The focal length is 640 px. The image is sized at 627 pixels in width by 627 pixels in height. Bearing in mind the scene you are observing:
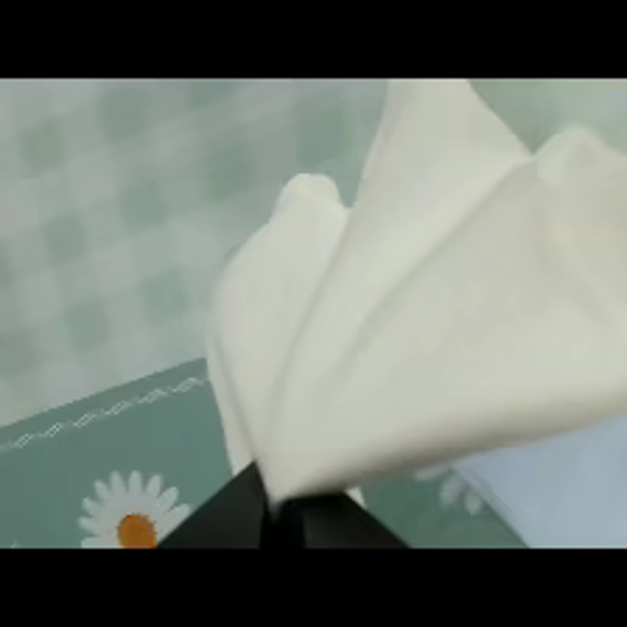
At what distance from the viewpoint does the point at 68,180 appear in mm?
568

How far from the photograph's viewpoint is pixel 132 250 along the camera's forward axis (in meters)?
0.559

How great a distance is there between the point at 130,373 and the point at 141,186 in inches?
6.46

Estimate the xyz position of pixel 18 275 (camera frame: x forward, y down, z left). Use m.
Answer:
(0.592, -0.068, 0.234)

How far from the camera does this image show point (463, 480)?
1.635 feet

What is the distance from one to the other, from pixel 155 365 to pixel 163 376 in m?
0.012

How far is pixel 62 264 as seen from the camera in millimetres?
579

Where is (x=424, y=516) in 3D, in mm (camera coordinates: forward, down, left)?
(510, 133, -121)

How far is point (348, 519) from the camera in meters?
0.146

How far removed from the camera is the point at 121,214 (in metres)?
0.558

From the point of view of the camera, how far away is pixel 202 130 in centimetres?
52.9

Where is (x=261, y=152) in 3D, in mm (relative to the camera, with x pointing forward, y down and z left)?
(518, -159, 8)

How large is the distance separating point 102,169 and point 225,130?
0.117 m

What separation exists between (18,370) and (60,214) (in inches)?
5.99

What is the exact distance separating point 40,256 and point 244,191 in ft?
0.662

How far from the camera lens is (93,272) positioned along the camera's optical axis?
0.572 metres

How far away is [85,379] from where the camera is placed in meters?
0.587

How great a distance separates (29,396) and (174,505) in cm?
17.2
